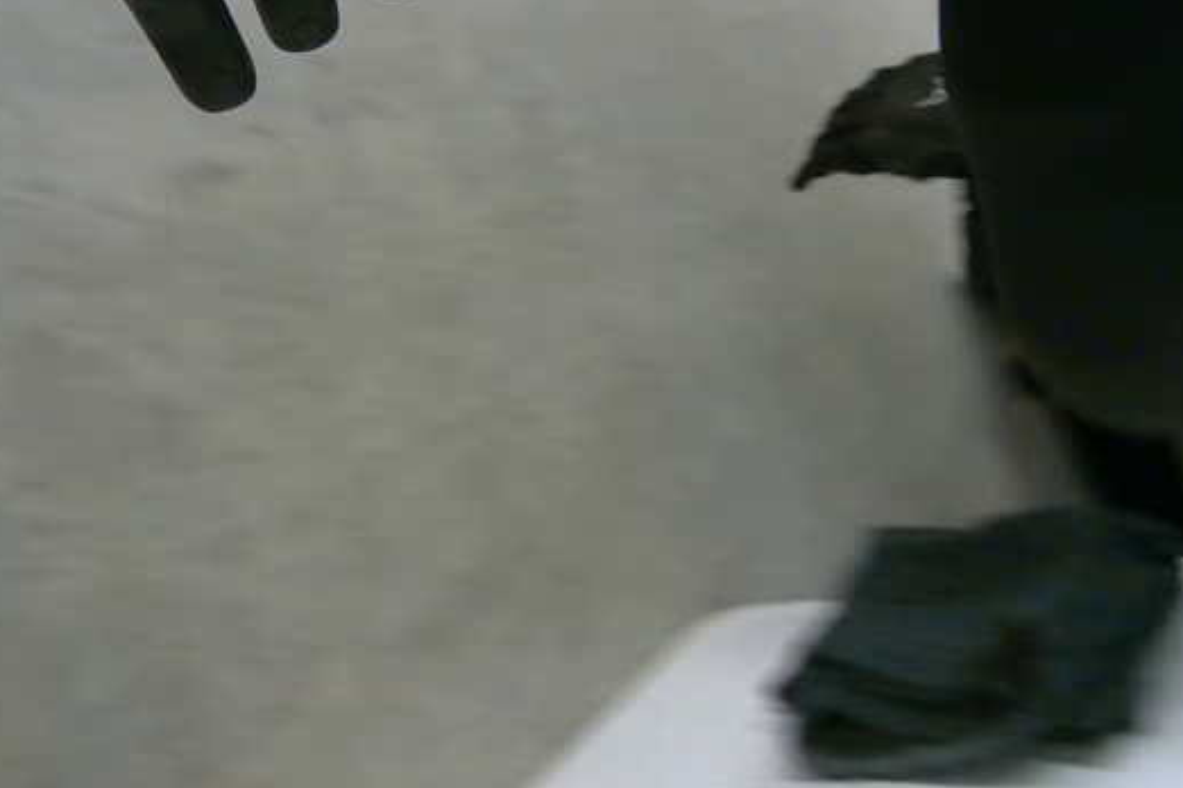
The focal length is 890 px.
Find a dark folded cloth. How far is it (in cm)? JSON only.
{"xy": [984, 646], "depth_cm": 52.3}
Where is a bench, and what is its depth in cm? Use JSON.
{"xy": [676, 768], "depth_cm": 66.6}
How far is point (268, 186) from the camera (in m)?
0.735
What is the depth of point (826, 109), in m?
1.474
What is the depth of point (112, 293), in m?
0.627
